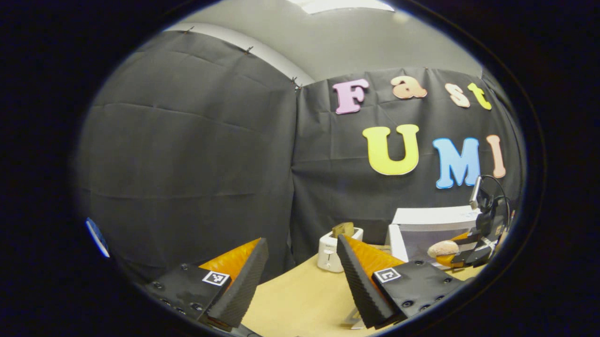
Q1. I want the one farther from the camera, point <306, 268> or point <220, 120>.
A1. point <220, 120>

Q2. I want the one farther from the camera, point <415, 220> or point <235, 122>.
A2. point <235, 122>

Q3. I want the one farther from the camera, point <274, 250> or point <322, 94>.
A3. point <322, 94>

